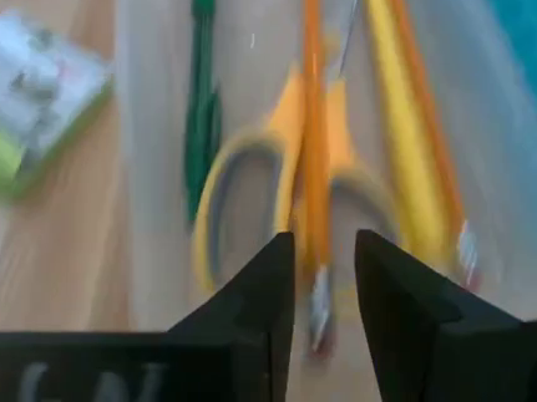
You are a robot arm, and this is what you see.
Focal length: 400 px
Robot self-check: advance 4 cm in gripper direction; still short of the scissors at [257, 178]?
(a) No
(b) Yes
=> (b)
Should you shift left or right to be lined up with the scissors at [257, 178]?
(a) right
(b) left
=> (b)
